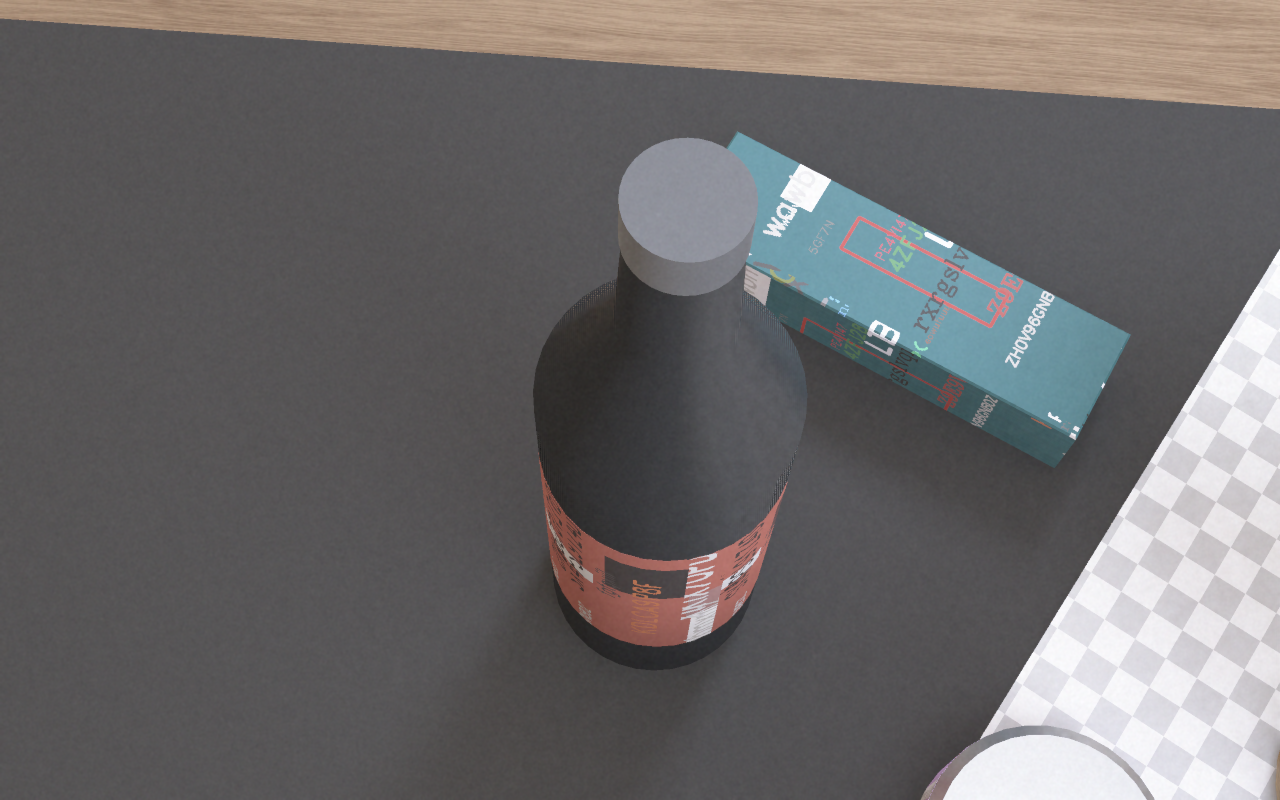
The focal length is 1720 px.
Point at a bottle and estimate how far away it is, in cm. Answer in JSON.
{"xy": [668, 419], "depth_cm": 43.3}
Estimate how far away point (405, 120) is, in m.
0.72
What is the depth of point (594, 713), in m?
0.63
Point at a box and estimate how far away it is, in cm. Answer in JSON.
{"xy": [923, 309], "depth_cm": 65.2}
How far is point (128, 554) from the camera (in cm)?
64.8
